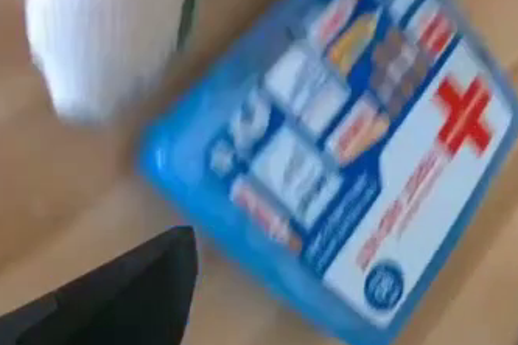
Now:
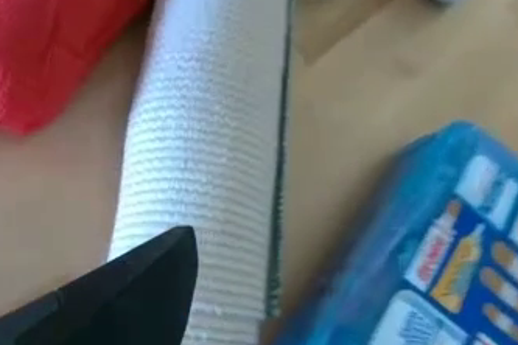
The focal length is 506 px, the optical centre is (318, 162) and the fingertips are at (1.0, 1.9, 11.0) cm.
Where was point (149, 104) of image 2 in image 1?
out of view
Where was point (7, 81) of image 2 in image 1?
out of view
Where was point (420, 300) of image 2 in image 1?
[317, 53]
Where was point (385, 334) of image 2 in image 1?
[283, 72]
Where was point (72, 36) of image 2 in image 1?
out of view
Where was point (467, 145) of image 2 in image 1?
out of view
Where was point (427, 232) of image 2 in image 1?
[331, 1]
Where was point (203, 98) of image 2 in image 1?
out of view
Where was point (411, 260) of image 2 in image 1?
[315, 19]
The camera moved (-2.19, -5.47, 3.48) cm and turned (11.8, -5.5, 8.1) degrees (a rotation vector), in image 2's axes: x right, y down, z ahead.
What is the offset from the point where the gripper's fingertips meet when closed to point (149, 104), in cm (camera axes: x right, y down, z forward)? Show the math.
Match in image 1: out of view, so can't triangulate
Estimated depth ≈ 16.9 cm
Right of the camera = (x - centre x) * depth / focal length = (149 - 318) * 16.9 / 506 = -5.6 cm
Down from the camera = (y - centre y) * depth / focal length = (104 - 162) * 16.9 / 506 = -1.9 cm
Offset = (right, down, depth) - fingertips = (-5.6, -1.9, 16.9) - (1.0, 1.9, 11.0) = (-6.6, -3.8, 5.9) cm
Would the fingertips close on that exact spot? no
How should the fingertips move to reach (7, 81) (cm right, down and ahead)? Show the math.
Match in image 1: out of view, so can't triangulate
Estimated depth ≈ 15.6 cm
Right of the camera = (x - centre x) * depth / focal length = (7 - 318) * 15.6 / 506 = -9.6 cm
Down from the camera = (y - centre y) * depth / focal length = (81 - 162) * 15.6 / 506 = -2.5 cm
Offset = (right, down, depth) - fingertips = (-9.6, -2.5, 15.6) - (1.0, 1.9, 11.0) = (-10.6, -4.4, 4.6) cm
Would the fingertips close on that exact spot? no
